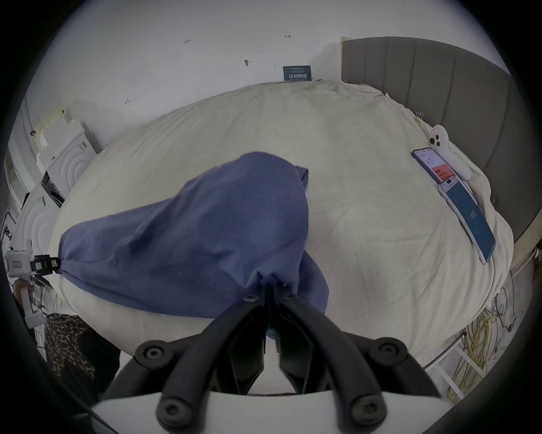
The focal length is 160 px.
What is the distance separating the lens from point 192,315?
0.437 feet

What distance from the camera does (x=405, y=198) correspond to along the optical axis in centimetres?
16.7

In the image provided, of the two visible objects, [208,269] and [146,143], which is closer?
[208,269]

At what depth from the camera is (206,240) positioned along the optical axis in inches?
5.94

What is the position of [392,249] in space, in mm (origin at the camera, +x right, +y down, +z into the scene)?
(130, 34, 138)

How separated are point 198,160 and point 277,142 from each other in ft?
0.493

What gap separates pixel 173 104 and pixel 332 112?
114.3cm

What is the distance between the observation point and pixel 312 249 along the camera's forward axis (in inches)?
6.10

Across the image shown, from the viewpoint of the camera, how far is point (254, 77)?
2.515 feet

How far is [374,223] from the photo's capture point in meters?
0.158

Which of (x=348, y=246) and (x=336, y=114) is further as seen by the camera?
(x=336, y=114)

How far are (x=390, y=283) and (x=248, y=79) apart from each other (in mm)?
1189

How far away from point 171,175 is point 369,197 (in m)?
0.328

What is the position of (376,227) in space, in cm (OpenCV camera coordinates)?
(11.7, 1.2, 15.5)

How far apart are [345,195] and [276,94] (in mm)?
533

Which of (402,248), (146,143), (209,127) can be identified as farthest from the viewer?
(146,143)

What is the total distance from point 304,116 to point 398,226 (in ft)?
0.994

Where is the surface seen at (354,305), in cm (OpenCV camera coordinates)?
(7.6, 8.0, 12.0)

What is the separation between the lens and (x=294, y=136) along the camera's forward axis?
27.1 cm

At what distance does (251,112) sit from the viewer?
380 millimetres

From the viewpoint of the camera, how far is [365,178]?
7.66 inches

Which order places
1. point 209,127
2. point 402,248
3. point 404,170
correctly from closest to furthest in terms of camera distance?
point 402,248, point 404,170, point 209,127

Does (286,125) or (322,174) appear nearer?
(322,174)
